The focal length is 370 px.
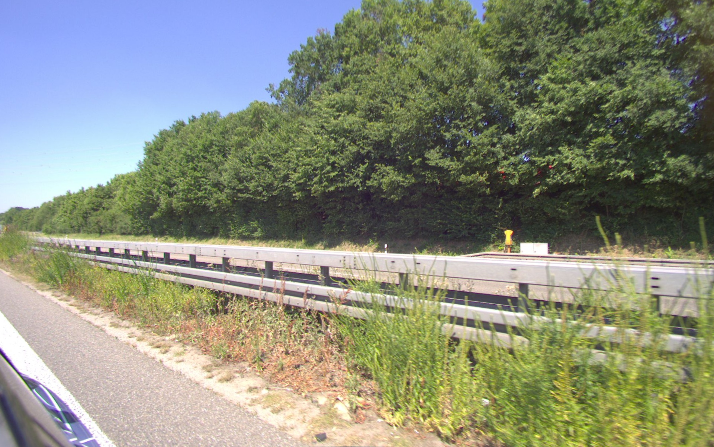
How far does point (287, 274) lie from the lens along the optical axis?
13801 millimetres

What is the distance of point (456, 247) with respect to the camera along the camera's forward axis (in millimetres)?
27164

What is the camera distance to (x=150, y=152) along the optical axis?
65.0 meters

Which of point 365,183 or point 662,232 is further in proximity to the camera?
point 365,183

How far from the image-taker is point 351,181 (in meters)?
30.8

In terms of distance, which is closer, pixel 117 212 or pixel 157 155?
pixel 157 155

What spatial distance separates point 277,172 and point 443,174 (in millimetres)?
18017

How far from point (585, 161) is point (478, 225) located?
8180mm

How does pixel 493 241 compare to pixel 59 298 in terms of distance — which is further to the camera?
pixel 493 241

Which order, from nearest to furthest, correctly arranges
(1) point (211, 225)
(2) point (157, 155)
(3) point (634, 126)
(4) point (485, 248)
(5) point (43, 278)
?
1. (5) point (43, 278)
2. (3) point (634, 126)
3. (4) point (485, 248)
4. (1) point (211, 225)
5. (2) point (157, 155)

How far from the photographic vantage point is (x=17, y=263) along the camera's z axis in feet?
48.1

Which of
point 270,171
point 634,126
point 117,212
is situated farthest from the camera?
point 117,212

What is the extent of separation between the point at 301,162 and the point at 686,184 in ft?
88.7

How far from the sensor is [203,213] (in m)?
51.8

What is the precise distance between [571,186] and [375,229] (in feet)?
49.3

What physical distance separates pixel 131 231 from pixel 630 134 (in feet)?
257

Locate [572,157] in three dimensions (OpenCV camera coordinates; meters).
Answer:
(12.23, -3.48, 20.51)

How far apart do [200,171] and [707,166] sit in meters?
48.0

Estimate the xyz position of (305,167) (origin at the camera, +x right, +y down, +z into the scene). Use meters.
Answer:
(-4.78, -5.55, 38.44)

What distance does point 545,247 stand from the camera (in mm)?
22459

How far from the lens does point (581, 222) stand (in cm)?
2298

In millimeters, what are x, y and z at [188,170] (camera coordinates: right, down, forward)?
(-22289, -6839, 50695)

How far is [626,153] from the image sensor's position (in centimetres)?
1920
